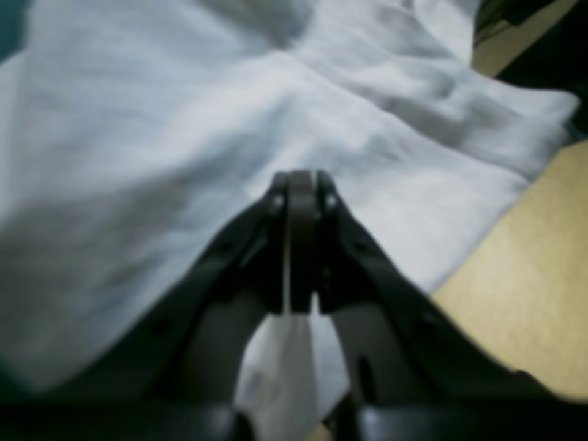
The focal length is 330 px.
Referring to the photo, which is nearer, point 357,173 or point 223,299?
point 223,299

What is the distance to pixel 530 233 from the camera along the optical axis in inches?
41.43

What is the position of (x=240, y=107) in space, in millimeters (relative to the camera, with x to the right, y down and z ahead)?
(-22, -47, 140)

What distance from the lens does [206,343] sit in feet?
0.216

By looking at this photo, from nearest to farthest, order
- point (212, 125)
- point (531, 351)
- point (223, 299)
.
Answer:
point (223, 299)
point (212, 125)
point (531, 351)

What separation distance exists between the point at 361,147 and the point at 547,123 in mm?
96

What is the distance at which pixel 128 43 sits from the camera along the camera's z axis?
0.134 meters

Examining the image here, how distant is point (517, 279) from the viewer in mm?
1017

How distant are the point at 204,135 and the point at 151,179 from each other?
26mm

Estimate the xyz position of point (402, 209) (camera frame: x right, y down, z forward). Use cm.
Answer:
(4.7, -0.5, 14.4)

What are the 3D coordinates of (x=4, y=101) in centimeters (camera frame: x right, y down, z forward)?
(-10.2, -4.2, 11.9)

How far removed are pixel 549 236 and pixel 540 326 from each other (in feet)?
0.961

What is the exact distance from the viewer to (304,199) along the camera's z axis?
10.1cm

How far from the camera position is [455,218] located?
142 mm

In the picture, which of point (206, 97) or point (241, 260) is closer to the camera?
point (241, 260)

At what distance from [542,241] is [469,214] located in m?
1.176

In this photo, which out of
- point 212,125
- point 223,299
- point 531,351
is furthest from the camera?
point 531,351

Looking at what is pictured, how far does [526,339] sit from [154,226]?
47.58 inches

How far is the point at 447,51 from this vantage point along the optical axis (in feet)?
0.526

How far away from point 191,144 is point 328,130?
5.9 cm

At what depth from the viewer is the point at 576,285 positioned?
1058 millimetres

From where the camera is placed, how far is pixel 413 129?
15.3cm

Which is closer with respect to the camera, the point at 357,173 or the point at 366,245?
the point at 366,245
